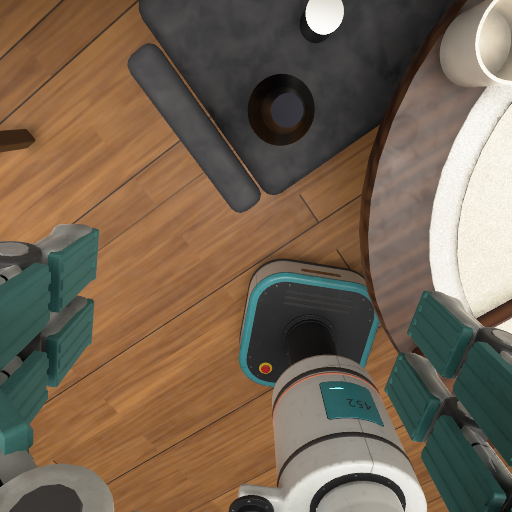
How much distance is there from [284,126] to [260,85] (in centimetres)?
10.7

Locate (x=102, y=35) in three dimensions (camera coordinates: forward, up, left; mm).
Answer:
(1186, 686, 477)

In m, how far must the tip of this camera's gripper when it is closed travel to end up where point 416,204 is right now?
0.510

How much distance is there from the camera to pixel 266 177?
2.530 ft

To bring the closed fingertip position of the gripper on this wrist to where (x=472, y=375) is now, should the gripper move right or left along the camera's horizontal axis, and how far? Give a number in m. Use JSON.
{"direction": "right", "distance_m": 0.063}

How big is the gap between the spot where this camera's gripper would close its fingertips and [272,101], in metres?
0.368

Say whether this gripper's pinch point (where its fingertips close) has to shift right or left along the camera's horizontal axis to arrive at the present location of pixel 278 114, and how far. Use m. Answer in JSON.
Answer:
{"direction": "right", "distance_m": 0.026}

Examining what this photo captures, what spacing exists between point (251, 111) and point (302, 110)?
105 millimetres

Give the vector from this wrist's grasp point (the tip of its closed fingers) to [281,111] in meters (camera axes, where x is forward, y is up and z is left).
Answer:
(0.279, 0.185, -0.029)

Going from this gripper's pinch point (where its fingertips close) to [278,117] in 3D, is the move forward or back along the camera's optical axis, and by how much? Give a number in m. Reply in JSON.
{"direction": "forward", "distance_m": 0.282}

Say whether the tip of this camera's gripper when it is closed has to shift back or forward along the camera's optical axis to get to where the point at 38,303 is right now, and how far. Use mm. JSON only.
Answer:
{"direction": "back", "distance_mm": 49}

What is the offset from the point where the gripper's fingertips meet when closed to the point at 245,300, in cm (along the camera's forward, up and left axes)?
(136.8, -15.4, 4.1)

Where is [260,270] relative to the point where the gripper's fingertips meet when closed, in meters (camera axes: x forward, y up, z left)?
(1.227, -0.029, -0.017)

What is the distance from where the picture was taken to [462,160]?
556 millimetres

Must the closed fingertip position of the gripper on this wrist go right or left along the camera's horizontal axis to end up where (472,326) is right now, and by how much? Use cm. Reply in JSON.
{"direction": "right", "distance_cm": 6.9}

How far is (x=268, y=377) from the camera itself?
1.403 metres

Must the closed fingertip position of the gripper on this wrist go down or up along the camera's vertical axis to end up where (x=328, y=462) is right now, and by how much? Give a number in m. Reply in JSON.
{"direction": "down", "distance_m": 0.363}

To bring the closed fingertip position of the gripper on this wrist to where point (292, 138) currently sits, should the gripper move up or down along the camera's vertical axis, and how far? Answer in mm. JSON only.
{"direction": "up", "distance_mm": 182}

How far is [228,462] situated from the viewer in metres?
1.818

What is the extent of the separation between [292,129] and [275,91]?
0.049m
